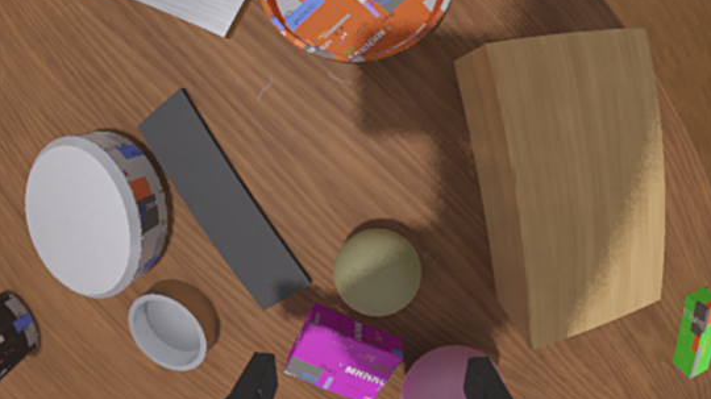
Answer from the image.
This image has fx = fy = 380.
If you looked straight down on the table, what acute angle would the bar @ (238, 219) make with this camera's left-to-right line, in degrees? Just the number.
58
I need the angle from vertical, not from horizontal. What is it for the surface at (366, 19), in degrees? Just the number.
90
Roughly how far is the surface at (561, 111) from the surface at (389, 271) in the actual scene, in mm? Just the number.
91
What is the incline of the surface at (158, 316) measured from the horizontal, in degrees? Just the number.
0
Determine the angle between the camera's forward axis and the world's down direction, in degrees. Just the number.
13
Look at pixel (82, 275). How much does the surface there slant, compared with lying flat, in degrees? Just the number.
0
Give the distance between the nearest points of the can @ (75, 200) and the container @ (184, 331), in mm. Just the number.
9
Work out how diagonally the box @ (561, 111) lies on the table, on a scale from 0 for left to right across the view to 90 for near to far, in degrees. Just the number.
75
